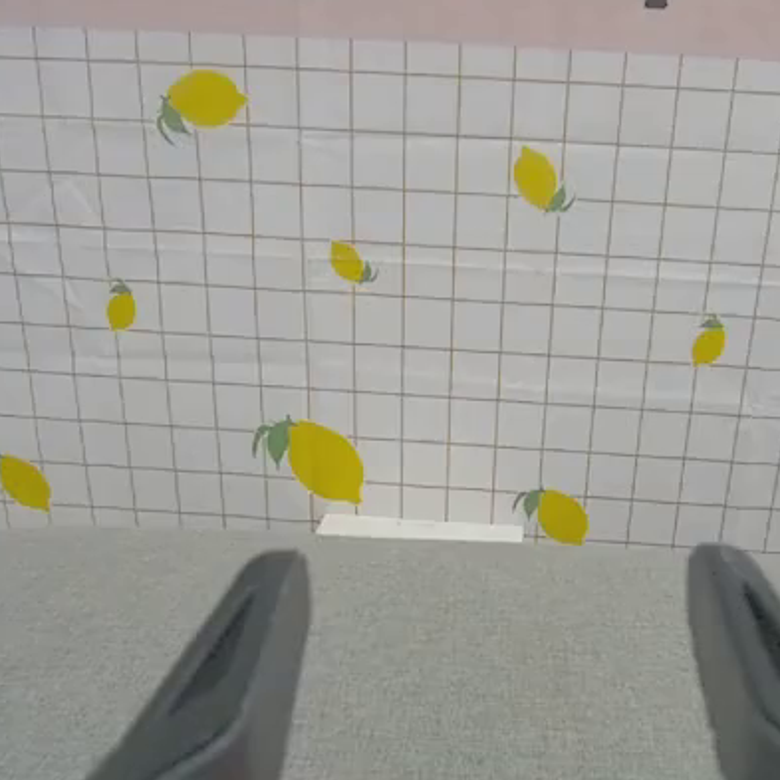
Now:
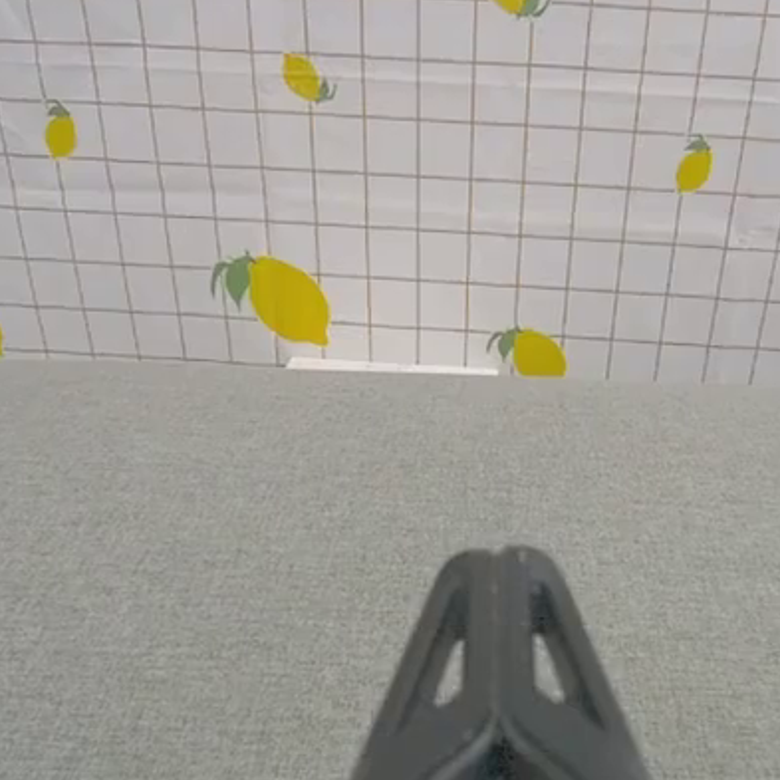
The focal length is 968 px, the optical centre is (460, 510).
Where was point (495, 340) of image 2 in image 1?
[520, 499]
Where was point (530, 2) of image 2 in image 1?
[557, 199]
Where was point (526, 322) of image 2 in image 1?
[551, 483]
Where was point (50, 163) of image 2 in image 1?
[109, 335]
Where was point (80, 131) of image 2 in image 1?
[139, 307]
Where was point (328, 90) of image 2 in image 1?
[371, 273]
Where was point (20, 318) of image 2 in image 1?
[69, 475]
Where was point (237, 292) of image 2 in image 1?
[276, 453]
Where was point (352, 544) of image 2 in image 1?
[426, 710]
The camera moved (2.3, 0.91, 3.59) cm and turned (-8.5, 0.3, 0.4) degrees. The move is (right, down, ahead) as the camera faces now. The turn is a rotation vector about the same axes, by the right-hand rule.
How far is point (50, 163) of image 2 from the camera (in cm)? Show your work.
In image 1: (109, 335)
Lens distortion: small
With the camera's turn undone = (109, 335) rotated by (8.5, -0.3, -0.4) degrees = (88, 184)
Shift in x = 88 - 50 = 38 px
Pixels from centre = 88 - 460 = -372 px
Depth = (focal length * move right - pixels from centre * move ahead) / shift = (968 * 2.3 - (-372) * 3.59) / 38 = (2226.4 - (-1335.48)) / 38 = 3561.88 / 38 = 93.7 cm
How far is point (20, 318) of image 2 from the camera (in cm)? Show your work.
In image 1: (69, 475)
Lens distortion: small
With the camera's turn undone = (69, 475) rotated by (8.5, -0.3, -0.4) degrees = (56, 332)
Shift in x = 56 - 20 = 36 px
Pixels from centre = 56 - 460 = -404 px
Depth = (focal length * move right - pixels from centre * move ahead) / shift = (968 * 2.3 - (-404) * 3.59) / 36 = (2226.4 - (-1450.36)) / 36 = 3676.76 / 36 = 102.1 cm
